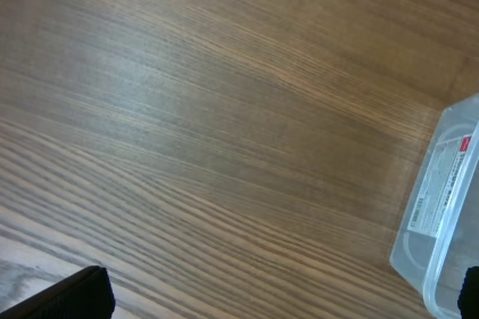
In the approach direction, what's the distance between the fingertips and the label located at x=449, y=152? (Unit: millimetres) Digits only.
181
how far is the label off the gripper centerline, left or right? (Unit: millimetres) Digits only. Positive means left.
-122
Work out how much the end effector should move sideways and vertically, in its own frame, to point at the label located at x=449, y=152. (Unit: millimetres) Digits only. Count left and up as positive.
(-122, -49)
